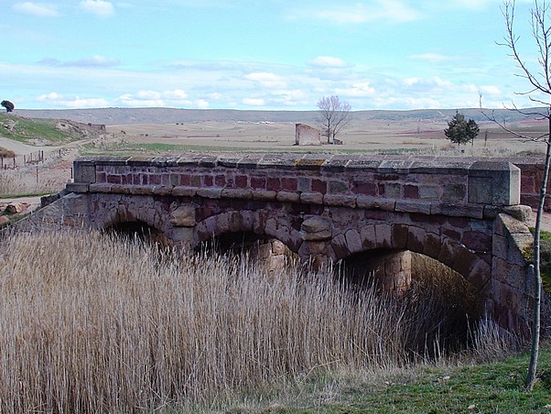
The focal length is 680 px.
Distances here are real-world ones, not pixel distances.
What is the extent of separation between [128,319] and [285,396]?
5.85ft

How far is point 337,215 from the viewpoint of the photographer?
8590mm

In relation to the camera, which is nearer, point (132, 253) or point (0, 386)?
point (0, 386)

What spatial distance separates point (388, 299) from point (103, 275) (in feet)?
11.8

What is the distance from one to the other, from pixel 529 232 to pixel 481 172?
34.0 inches

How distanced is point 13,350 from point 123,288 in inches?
71.0

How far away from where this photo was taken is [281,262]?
12.1 meters

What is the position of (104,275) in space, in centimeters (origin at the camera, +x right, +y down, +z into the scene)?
(-218, 87, 865)

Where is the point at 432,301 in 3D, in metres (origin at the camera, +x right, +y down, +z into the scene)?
(1.89, 1.14, 8.18)

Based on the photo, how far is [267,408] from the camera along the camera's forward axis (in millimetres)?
5110

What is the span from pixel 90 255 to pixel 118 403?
15.8 ft

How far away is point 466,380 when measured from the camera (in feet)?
16.5

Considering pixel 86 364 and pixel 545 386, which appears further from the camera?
pixel 86 364

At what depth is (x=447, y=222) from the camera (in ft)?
24.3

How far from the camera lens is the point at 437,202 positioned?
7.37 metres

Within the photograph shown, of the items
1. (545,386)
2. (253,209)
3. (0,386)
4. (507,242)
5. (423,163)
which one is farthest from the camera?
(253,209)

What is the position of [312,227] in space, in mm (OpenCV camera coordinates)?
(476, 263, 8673)

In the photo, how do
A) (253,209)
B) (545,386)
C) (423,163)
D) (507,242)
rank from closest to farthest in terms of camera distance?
(545,386) < (507,242) < (423,163) < (253,209)

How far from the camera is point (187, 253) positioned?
10.3m

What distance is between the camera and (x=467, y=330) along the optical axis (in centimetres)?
794

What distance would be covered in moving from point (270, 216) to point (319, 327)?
2.84 metres

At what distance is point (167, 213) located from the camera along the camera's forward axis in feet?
36.2

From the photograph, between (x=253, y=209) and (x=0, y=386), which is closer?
(x=0, y=386)
